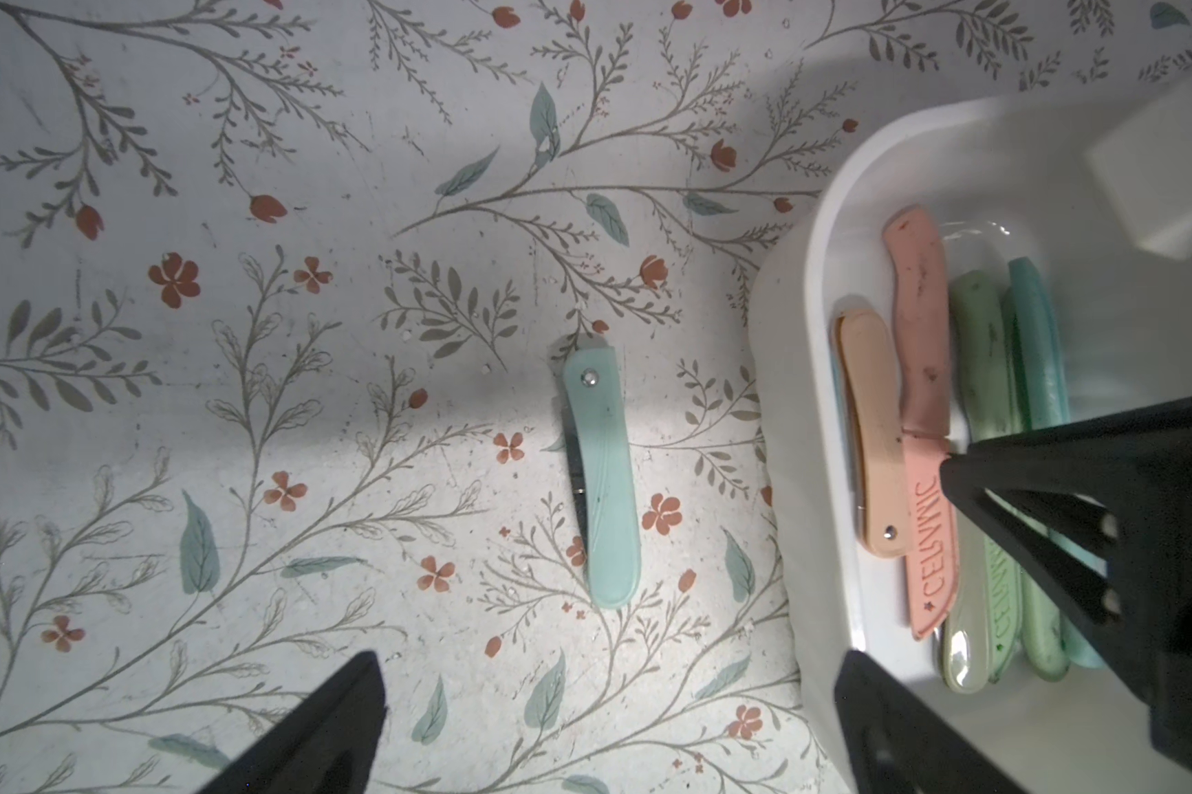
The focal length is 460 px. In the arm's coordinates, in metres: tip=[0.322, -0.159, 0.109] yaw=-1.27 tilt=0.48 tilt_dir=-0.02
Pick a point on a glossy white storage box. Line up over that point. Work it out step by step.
Glossy white storage box: at (1146, 322)
Going straight down, the gripper lands at: (571, 542)
Error right in the image ~ 0.220 m
Error up in the image ~ 0.081 m
Image right, in the arm's axes = (cos(yaw), sin(yaw)) = (cos(-1.27), sin(-1.27)) = (0.296, -0.955)
Image up, in the arm's axes = (-sin(yaw), cos(yaw)) = (0.955, 0.296)
Move = error right * image right + error up * image up = 0.220 * (0.296, -0.955) + 0.081 * (0.955, 0.296) = (0.142, -0.186) m
Goal = tip + move = (0.322, -0.159) + (0.142, -0.186) = (0.464, -0.345) m
Length of the move = sqrt(0.142**2 + (-0.186)**2) = 0.234 m
Lined up already (within 0.02 m)? 0.234 >= 0.02, so no
